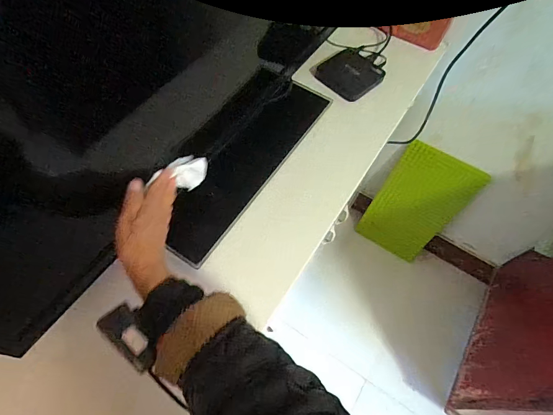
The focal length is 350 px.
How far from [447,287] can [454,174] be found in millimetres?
419

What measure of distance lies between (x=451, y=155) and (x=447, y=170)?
0.05 meters

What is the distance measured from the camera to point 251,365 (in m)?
0.29

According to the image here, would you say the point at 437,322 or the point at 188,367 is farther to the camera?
the point at 437,322

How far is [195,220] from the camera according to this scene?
0.54 m

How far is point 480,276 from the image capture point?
3.845 feet

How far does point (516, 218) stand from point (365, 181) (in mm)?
446

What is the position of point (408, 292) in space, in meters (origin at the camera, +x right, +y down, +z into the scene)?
(0.517, 0.338, 1.427)

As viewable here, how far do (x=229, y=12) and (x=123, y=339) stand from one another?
65.4cm

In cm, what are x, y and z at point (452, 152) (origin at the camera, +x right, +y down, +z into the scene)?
(51.0, -16.1, 106.6)

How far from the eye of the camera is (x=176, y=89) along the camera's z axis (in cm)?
70.5

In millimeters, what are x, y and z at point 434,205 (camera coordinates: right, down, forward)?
(505, -7, 1172)

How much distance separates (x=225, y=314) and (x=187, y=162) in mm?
222

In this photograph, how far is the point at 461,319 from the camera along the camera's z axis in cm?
119.0

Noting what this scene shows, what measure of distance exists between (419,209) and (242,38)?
803mm

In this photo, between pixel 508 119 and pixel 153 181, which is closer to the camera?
pixel 153 181

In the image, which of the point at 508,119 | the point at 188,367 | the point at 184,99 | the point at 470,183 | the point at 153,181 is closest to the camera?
the point at 188,367

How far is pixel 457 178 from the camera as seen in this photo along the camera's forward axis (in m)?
1.08

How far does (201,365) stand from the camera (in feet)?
0.99

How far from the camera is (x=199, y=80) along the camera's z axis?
721 millimetres

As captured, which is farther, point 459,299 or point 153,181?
point 459,299

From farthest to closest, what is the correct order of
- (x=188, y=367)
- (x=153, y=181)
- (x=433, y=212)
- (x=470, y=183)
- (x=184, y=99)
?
(x=433, y=212) > (x=470, y=183) > (x=184, y=99) > (x=153, y=181) > (x=188, y=367)

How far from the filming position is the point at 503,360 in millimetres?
884
